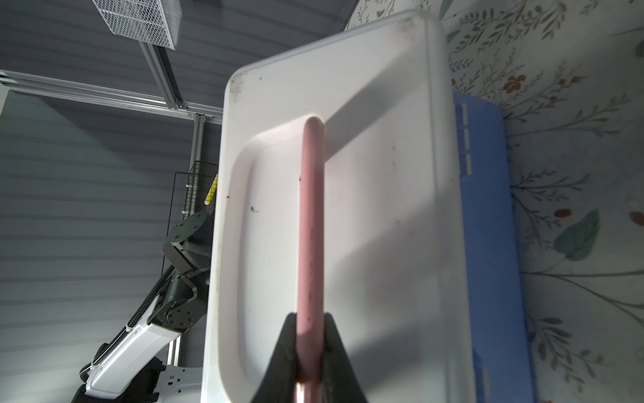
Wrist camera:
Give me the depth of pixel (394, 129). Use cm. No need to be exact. ~10 centimeters
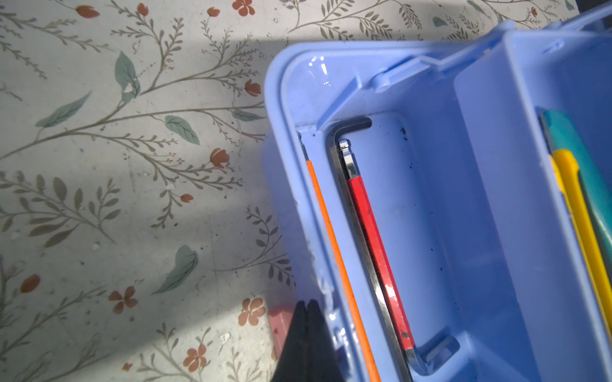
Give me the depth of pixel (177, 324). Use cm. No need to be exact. ~12 centimeters
